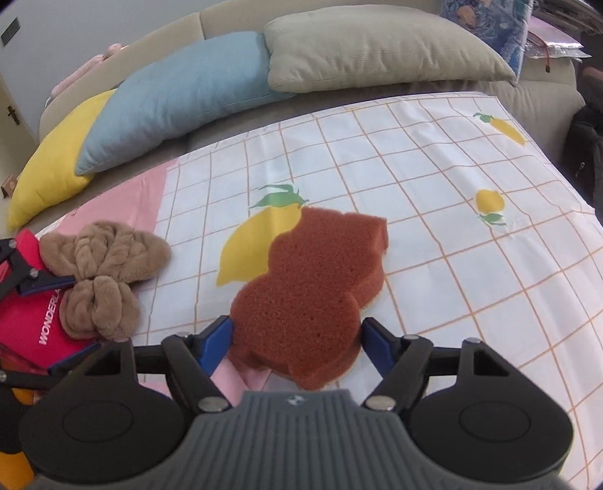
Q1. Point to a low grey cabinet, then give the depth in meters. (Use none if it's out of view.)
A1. none

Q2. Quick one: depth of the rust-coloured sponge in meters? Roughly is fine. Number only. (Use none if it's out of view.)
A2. 0.13

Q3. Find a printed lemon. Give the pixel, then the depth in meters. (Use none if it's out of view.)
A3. <253, 246>, 0.24m

